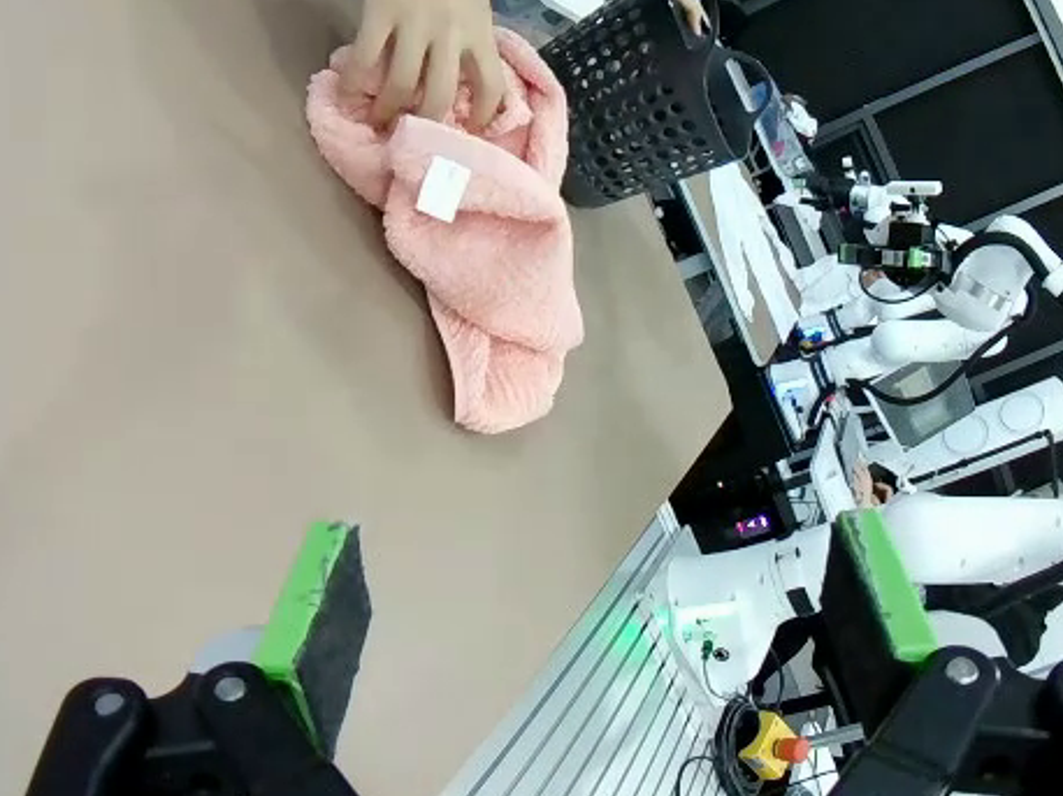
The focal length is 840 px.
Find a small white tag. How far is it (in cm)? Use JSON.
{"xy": [446, 179], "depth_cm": 54.5}
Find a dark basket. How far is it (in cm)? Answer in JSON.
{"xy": [657, 114], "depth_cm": 83.7}
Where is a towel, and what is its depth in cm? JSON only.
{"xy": [493, 268], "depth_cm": 60.8}
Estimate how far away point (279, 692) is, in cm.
9.7
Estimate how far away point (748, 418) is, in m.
2.083
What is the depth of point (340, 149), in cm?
54.7
